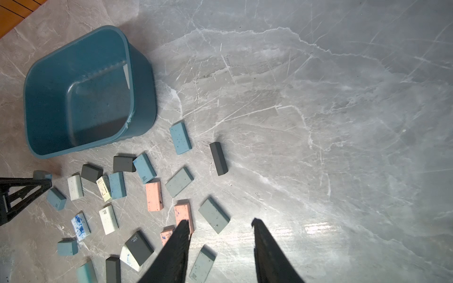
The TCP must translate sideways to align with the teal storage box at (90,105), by 10.7 inches to the left.
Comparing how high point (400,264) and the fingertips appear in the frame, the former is lower.
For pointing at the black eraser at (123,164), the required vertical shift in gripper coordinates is down.
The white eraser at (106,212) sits 12.1 inches from the gripper's fingertips.
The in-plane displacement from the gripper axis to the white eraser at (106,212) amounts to 8.6 inches to the left and 6.4 inches down.
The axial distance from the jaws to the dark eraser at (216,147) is 5.3 inches.
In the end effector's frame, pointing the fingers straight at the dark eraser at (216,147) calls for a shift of 0.4 inches to the left and 1.0 inches down.
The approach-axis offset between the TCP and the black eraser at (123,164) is 6.9 inches.
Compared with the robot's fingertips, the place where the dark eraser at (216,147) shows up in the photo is higher.
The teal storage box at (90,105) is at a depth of 12.8 inches.
